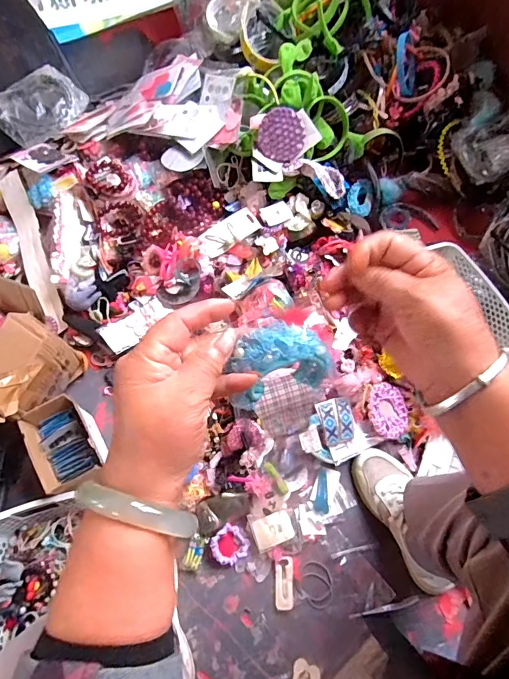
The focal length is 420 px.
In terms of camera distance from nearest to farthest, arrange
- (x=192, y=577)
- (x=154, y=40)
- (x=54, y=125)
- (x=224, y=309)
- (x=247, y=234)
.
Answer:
(x=224, y=309)
(x=192, y=577)
(x=247, y=234)
(x=54, y=125)
(x=154, y=40)

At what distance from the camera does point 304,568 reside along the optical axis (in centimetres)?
71.3

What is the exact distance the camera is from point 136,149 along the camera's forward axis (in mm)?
946

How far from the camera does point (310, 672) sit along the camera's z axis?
646 millimetres

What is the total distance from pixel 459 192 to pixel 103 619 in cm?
107.7

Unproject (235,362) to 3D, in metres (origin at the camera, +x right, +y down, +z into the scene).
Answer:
(-0.013, 0.016, 0.289)

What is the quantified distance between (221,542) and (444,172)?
94.7cm

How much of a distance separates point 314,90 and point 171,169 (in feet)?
1.091

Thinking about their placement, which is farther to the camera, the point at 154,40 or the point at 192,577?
the point at 154,40

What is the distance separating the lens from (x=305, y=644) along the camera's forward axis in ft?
2.198

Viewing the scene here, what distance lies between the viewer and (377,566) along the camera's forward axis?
2.336 feet

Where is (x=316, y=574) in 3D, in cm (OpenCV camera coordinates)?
(10.4, 39.4, 70.9)

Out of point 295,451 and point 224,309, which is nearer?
point 224,309

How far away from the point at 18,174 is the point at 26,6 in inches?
18.13

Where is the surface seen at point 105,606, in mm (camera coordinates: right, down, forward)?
(-78, 140, 222)

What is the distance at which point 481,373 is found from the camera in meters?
0.262

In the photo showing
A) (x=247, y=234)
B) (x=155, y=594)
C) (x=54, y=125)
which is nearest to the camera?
(x=155, y=594)

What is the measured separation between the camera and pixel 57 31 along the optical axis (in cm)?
103.2

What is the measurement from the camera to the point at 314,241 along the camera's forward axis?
974 mm

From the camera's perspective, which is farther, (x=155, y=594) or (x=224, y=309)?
(x=224, y=309)

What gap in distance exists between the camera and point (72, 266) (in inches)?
33.92

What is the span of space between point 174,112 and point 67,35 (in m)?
0.371

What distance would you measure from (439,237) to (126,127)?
754 mm
